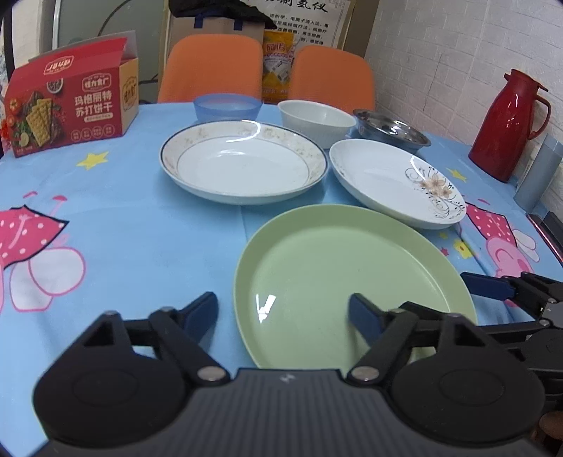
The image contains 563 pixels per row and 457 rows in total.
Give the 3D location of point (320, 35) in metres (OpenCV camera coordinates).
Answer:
(0.158, -1.059, 1.094)

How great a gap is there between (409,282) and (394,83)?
3.762 ft

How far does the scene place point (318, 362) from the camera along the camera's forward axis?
14.1cm

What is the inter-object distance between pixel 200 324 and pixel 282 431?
0.093 m

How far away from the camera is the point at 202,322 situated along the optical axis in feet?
0.411

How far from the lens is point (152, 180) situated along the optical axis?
0.243 metres

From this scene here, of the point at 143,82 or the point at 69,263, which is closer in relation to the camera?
the point at 69,263

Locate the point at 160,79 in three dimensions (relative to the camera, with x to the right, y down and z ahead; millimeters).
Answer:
(-691, -826, 1095)

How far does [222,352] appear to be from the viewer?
0.136m

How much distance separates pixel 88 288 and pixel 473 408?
0.685 ft

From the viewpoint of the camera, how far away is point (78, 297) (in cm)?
13.3

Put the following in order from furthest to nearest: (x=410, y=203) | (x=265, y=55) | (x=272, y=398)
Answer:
(x=265, y=55) > (x=410, y=203) > (x=272, y=398)

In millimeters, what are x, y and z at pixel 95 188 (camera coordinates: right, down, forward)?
(-206, -49, 218)

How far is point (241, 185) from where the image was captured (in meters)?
0.256

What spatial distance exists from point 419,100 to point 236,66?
710 millimetres

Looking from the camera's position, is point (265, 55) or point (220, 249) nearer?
point (220, 249)

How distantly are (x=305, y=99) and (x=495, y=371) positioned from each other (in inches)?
38.93

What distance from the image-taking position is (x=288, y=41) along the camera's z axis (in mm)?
1060

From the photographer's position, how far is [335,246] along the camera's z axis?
0.697ft

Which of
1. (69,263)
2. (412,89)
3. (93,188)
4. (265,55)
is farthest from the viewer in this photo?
(265,55)

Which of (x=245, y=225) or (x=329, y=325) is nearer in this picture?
(x=329, y=325)

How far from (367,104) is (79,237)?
1060 mm

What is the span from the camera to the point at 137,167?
0.839 ft
